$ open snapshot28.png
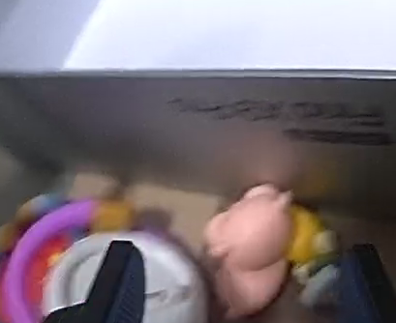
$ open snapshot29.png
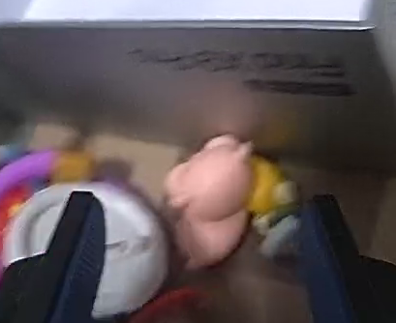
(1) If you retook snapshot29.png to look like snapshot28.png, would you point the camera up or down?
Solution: up
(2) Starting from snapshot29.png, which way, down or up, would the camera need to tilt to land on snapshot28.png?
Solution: up
